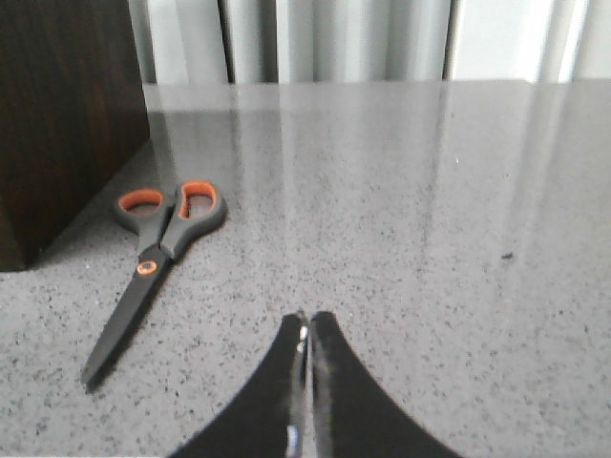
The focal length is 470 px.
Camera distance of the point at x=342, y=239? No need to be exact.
31 centimetres, roughly.

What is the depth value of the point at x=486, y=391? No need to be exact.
Looks like 20 centimetres.

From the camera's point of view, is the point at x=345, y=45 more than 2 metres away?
No.

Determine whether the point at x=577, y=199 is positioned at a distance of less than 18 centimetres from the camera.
No.

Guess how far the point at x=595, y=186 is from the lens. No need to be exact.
The point at x=595, y=186 sits about 38 centimetres away.

